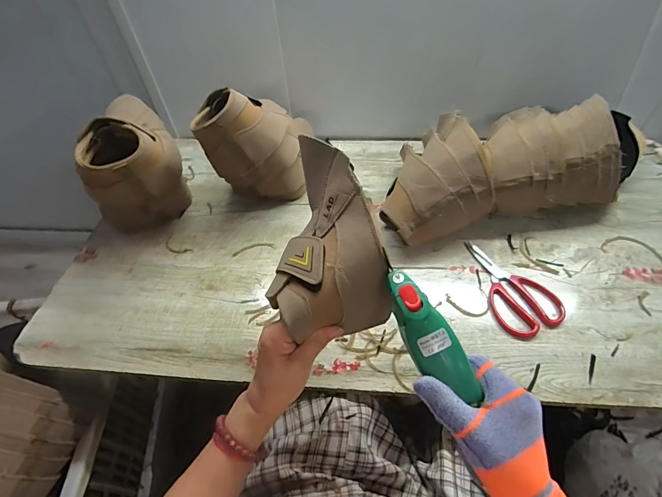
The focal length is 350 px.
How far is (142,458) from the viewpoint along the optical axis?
0.786 metres

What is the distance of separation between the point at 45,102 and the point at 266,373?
6.144 ft

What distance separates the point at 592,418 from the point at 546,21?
97.7 centimetres

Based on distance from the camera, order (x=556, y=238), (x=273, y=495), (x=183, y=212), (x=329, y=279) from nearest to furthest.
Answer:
(x=329, y=279) → (x=273, y=495) → (x=556, y=238) → (x=183, y=212)

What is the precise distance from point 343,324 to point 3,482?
1.695 feet

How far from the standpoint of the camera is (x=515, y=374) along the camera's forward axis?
50.2 cm

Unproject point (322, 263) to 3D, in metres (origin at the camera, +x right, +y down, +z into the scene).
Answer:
(-0.008, 0.014, 0.333)

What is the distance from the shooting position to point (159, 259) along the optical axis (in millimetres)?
670

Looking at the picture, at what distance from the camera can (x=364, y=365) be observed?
51.7 centimetres

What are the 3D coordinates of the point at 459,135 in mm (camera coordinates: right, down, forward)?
(222, -197, 616)

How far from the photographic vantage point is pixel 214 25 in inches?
29.57

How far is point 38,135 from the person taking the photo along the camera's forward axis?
163.3 centimetres

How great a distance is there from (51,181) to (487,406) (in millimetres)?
2238

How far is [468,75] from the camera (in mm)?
814

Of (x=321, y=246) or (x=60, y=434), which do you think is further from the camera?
(x=60, y=434)

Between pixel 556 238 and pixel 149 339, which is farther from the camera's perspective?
pixel 556 238

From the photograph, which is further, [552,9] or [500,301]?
[552,9]

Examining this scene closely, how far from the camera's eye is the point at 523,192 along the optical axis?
629mm

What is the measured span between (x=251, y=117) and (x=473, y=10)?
21.51 inches

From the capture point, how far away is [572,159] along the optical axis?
606mm

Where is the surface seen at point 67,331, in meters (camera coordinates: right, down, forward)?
(-0.425, 0.134, 0.570)

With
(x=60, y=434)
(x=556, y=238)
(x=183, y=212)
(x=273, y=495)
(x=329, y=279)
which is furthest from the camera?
(x=183, y=212)

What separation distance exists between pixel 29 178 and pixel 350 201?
205.0cm
